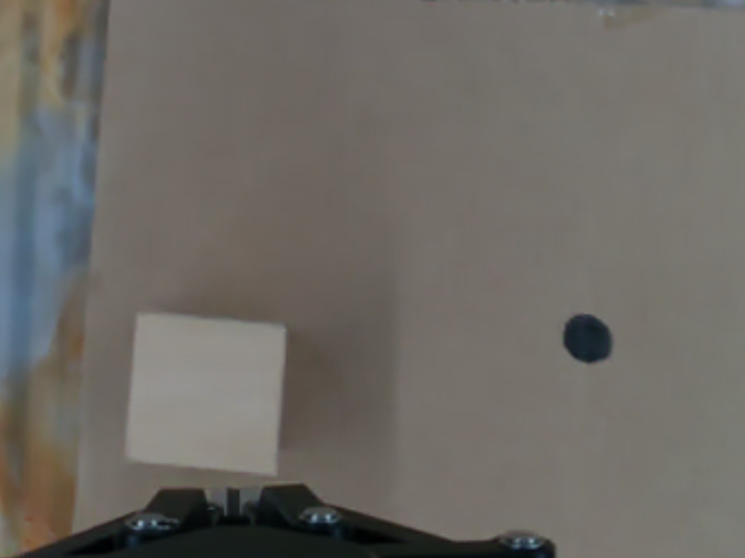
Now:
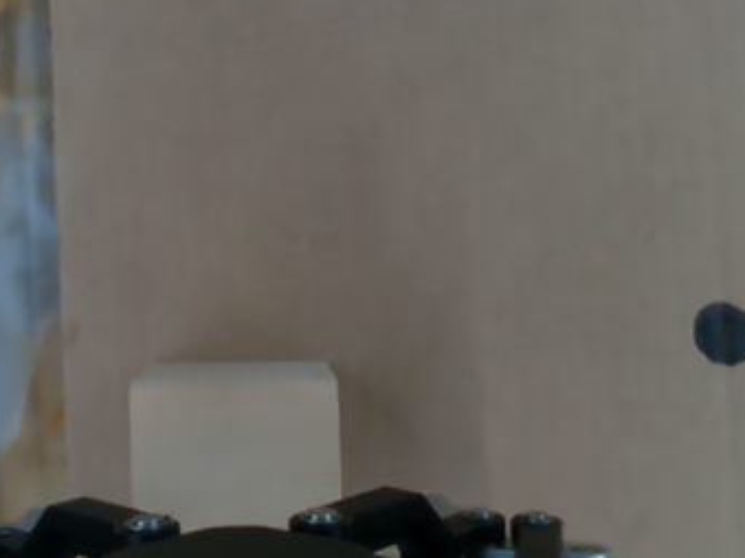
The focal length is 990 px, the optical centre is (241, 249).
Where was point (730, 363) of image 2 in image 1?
[589, 361]
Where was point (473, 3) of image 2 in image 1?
[427, 69]
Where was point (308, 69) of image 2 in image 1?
[297, 103]
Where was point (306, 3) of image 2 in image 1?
[301, 54]
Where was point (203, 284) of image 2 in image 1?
[199, 256]
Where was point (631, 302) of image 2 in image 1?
[519, 306]
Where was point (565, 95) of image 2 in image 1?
[488, 146]
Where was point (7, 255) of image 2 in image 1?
[54, 217]
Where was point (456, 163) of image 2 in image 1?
[399, 187]
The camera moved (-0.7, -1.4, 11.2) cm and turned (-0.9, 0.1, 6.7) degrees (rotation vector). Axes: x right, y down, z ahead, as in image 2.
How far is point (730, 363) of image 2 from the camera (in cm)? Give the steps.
In image 1: (589, 361)
Lens distortion: small
Without the rotation = (589, 361) rotated by (0.9, -0.1, -6.7) degrees = (596, 304)
Parallax in x = 596 - 730 = -134 px
Pixels from centre = 596 - 241 = 355 px
Depth = (focal length · move right - pixels from centre · move ahead) / parallax = (990 · (-0.7) - 355 · 11.2) / (-134) = (-693 - 3976) / (-134) = -4669 / (-134) = 34.8 cm
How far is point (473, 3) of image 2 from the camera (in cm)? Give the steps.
In image 1: (427, 69)
Lens distortion: small
Without the rotation = (427, 69) rotated by (0.9, -0.1, -6.7) degrees = (403, 33)
Parallax in x = 403 - 473 = -70 px
Pixels from centre = 403 - 241 = 162 px
Depth = (focal length · move right - pixels from centre · move ahead) / parallax = (990 · (-0.7) - 162 · 11.2) / (-70) = (-693 - 1814.4) / (-70) = -2507.4 / (-70) = 35.8 cm
